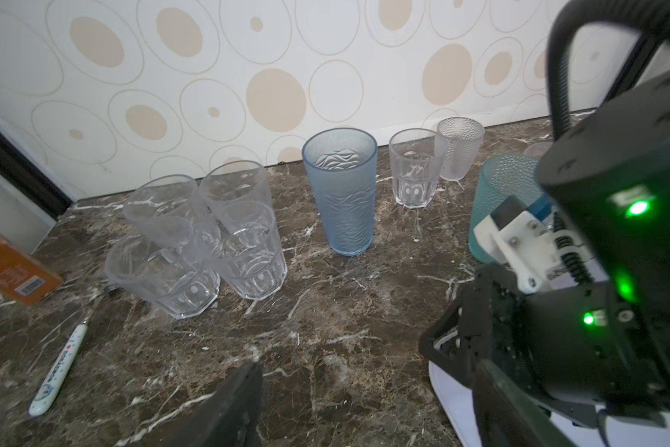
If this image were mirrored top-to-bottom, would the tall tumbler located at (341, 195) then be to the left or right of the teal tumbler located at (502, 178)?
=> left
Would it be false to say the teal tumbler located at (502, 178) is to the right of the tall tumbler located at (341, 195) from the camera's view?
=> no
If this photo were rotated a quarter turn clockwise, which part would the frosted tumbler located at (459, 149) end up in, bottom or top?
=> bottom
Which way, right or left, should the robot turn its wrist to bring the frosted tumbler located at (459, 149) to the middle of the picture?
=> right
